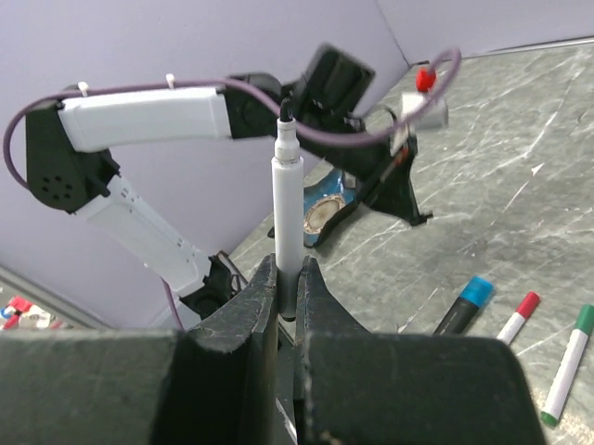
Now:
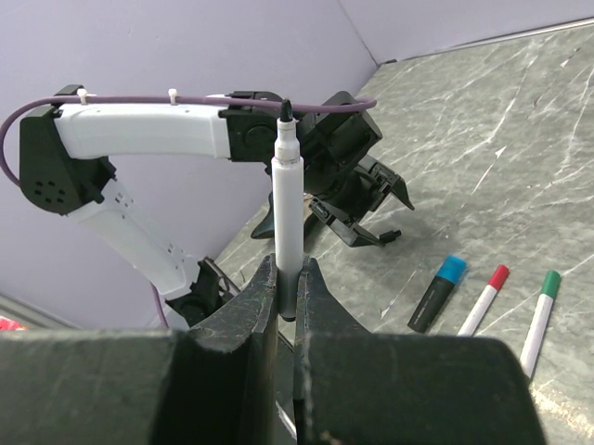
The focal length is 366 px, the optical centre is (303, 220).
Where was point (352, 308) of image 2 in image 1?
[367, 321]
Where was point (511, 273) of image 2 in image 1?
[542, 301]
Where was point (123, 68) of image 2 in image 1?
[151, 56]
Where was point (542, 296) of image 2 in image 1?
[576, 331]
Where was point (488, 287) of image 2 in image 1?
[516, 315]
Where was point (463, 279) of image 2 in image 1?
[488, 303]
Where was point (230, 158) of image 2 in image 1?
moved
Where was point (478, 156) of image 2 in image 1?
[512, 171]
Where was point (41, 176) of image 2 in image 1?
moved
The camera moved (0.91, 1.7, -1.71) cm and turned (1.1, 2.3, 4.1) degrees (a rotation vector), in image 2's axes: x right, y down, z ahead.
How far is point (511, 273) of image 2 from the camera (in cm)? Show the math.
Same point in image 1: (542, 301)
Lens distortion: small
Without the rotation = (542, 301) rotated by (-1.1, -2.3, -4.1) degrees = (528, 290)
Parallax in x = 528 − 511 = 17 px
Pixels from centre = 528 − 303 = 225 px
Depth = (focal length × move right − pixels from centre × move ahead) ÷ parallax = (366 × 0.91 − 225 × (-1.71)) ÷ 17 = (333.06 − (-384.75)) ÷ 17 = 717.81 ÷ 17 = 42.2 cm
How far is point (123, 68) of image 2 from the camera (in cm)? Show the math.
Same point in image 1: (151, 56)
Lens distortion: small
Without the rotation = (151, 56) rotated by (-1.1, -2.3, -4.1) degrees = (124, 73)
Parallax in y = 73 − 68 = 5 px, too small to triangulate
Depth ≈ 73.0 cm
